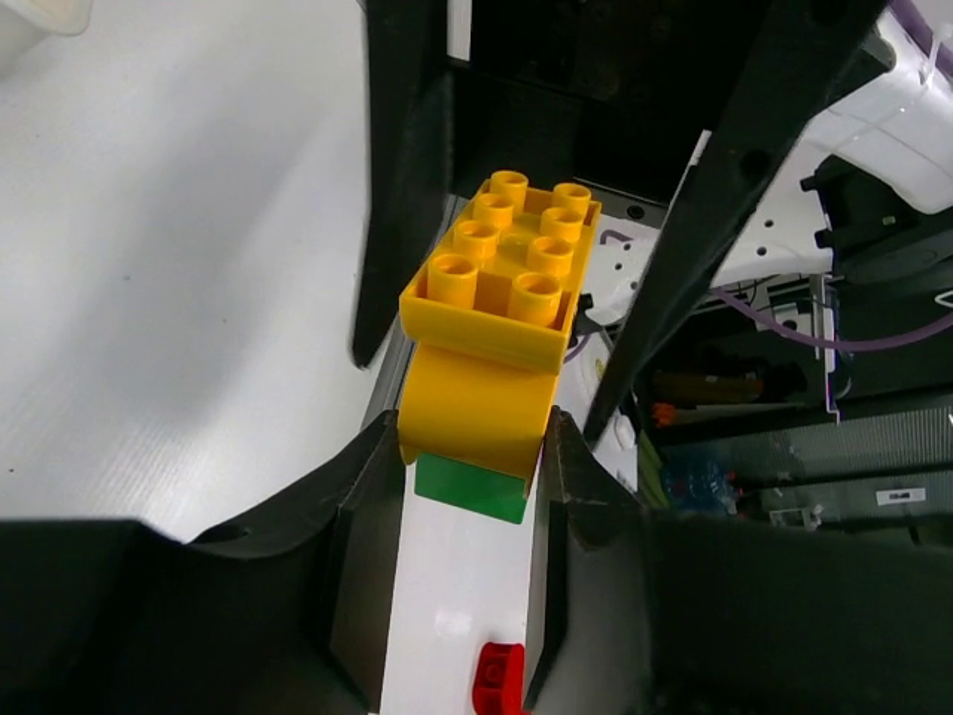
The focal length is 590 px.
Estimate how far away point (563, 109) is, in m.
0.164
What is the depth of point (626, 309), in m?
0.527
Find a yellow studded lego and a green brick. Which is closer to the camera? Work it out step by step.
Yellow studded lego: at (487, 309), depth ≈ 11.7 cm
Green brick: at (478, 490), depth ≈ 13.9 cm
Depths: 11.7 < 13.9
Answer: yellow studded lego
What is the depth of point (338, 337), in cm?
45.7
